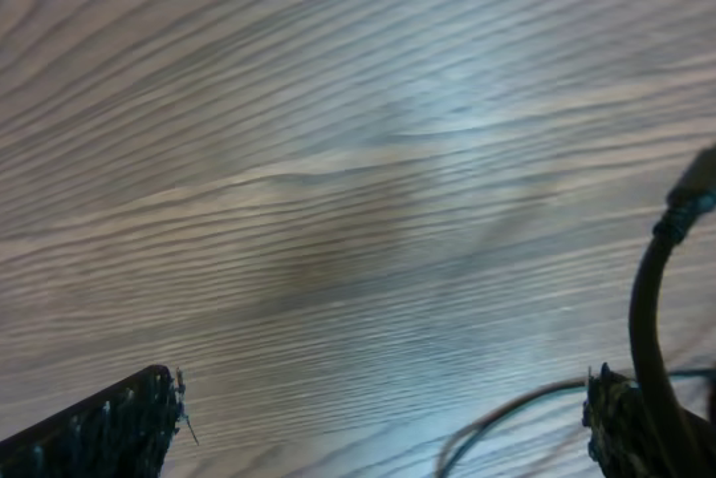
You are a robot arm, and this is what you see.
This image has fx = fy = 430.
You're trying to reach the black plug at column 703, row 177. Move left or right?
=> Right
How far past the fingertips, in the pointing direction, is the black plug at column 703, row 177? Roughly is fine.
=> 0.15 meters
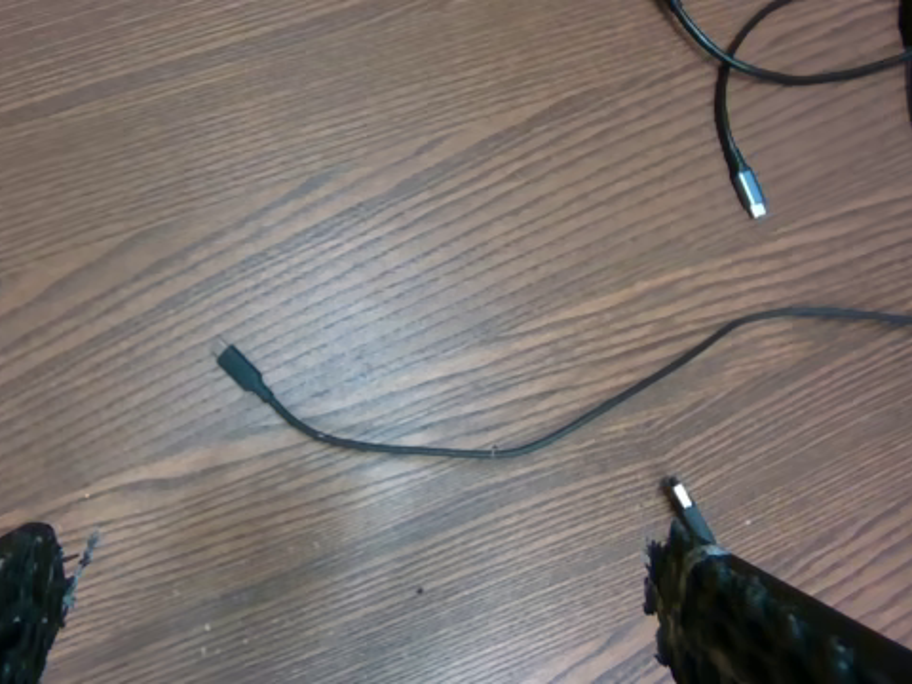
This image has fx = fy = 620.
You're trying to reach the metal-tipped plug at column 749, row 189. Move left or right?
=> Right
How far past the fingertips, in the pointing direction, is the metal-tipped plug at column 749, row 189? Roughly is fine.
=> 0.30 meters
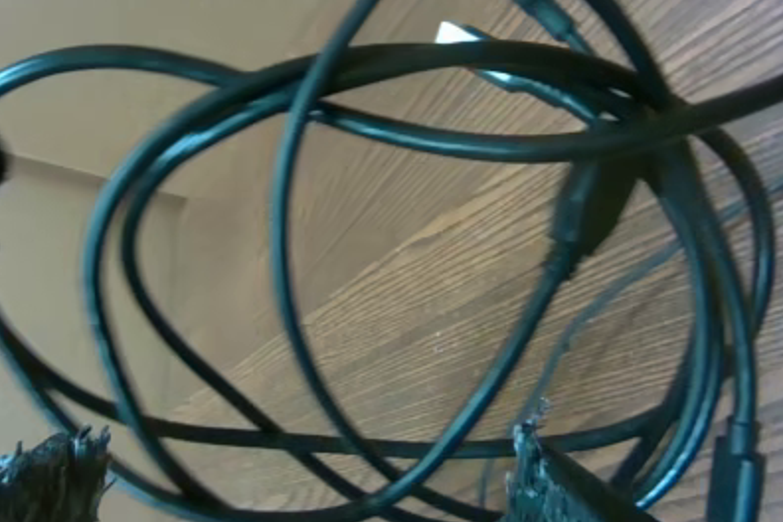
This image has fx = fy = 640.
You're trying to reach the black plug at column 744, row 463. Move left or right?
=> Right
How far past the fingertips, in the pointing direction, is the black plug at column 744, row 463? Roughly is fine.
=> 0.03 meters
